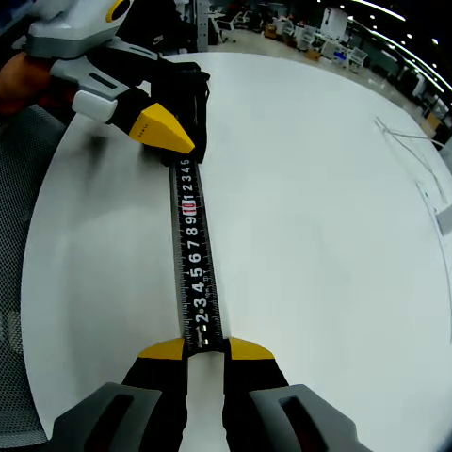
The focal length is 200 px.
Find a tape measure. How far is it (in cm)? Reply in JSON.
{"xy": [195, 273], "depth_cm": 12.1}
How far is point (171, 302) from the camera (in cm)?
13.4
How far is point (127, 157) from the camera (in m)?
0.18
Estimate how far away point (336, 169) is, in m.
0.18
